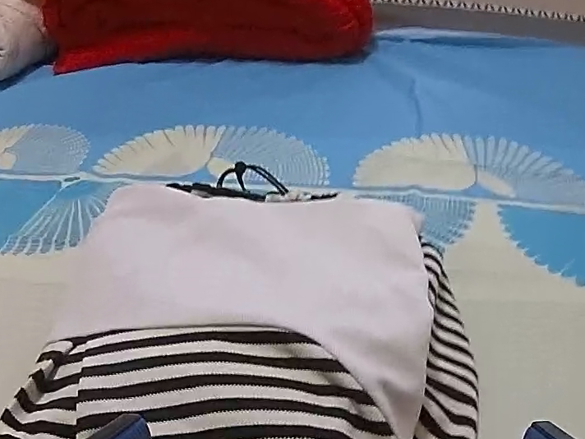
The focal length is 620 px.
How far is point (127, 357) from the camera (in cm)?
31.8
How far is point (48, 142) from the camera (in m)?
0.744
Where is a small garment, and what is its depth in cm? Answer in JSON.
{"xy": [290, 350], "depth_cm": 32.5}
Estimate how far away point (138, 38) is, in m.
0.978
